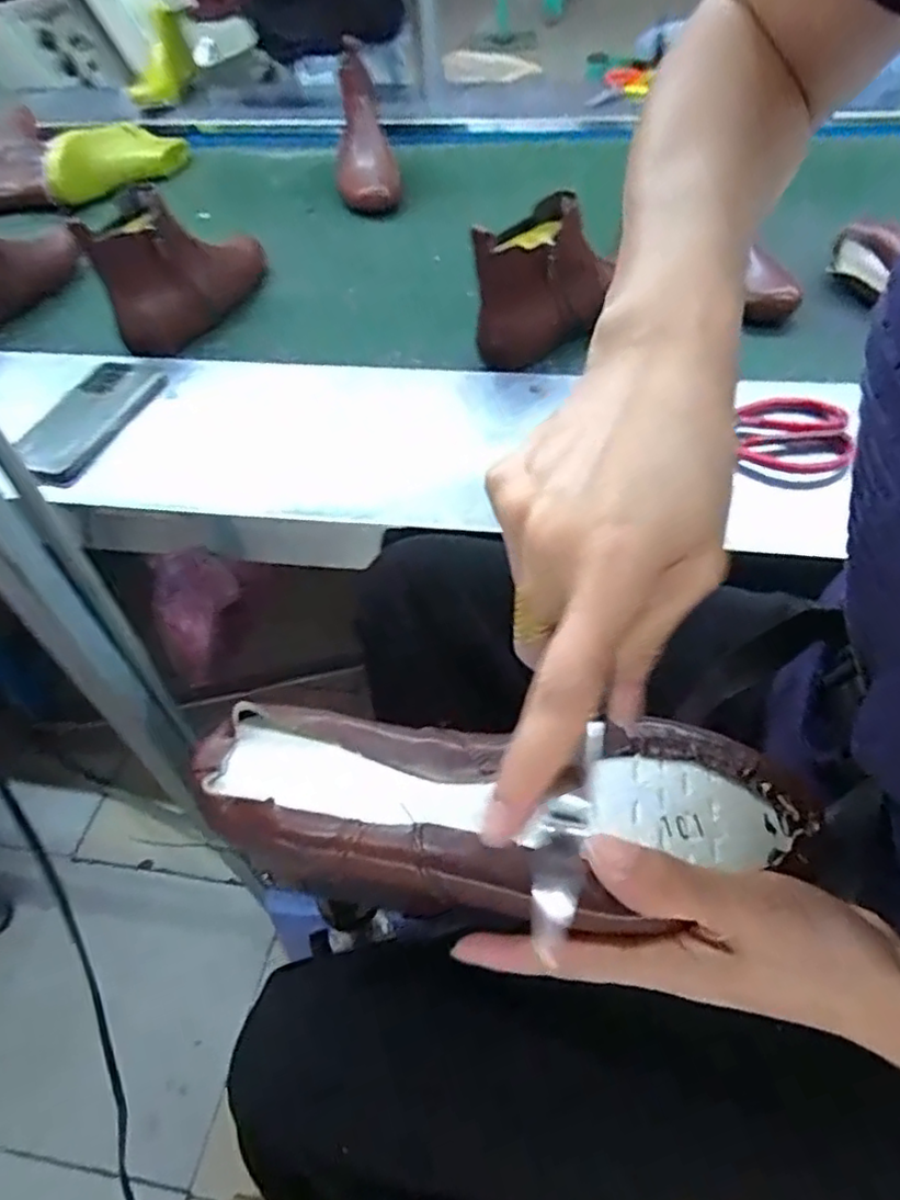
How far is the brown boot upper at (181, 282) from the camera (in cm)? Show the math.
Opposite edges: (117, 329), (262, 247)
Actual size parallel to the image plane ≈ 19.6 cm
Size in the image = sqrt((262 - 117)^2 + (329 - 247)^2) = 167 px
Focal length ≈ 710 px
Depth = focal length * actual size / size in the image = 710 * 19.6 / 167 = 83.3 cm
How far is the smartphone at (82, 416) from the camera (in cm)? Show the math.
Opposite edges: (33, 477), (148, 362)
Actual size parallel to the image plane ≈ 16.0 cm
Size in the image = sqrt((148 - 33)^2 + (477 - 362)^2) = 163 px
Depth = focal length * actual size / size in the image = 710 * 16.0 / 163 = 69.7 cm
